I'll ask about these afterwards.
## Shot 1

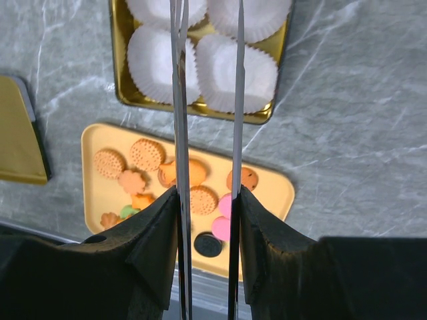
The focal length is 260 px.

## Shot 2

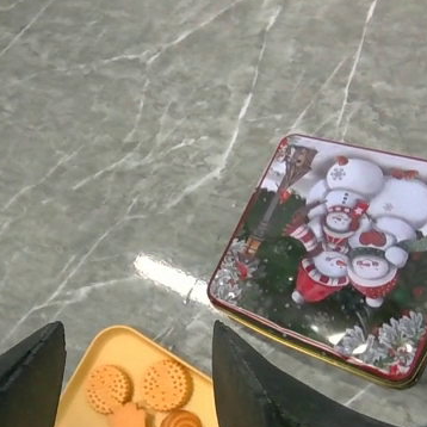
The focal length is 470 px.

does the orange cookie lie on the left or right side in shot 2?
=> Left
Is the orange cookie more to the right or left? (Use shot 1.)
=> Left
